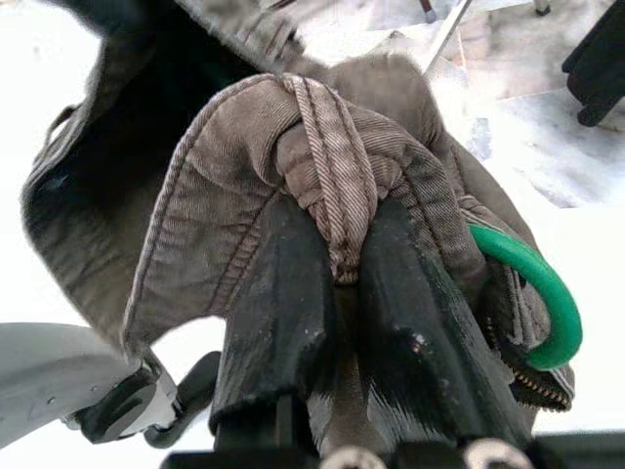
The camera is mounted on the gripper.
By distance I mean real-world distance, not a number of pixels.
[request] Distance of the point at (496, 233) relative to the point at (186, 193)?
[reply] approx. 0.077m
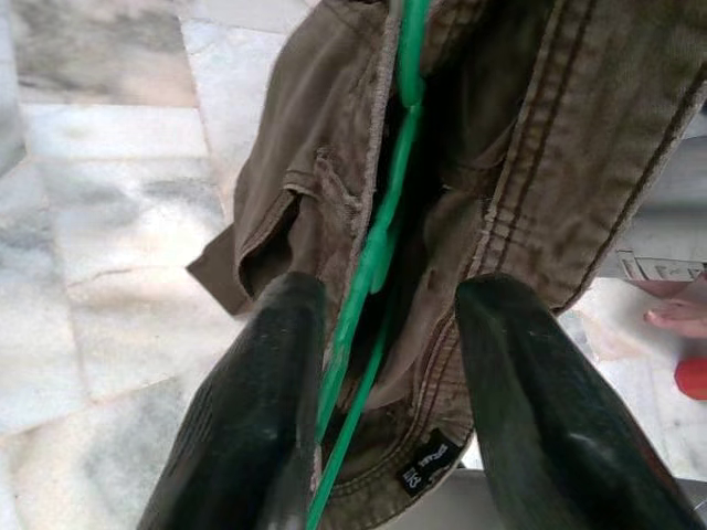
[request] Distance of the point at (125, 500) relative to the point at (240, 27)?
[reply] approx. 0.943m
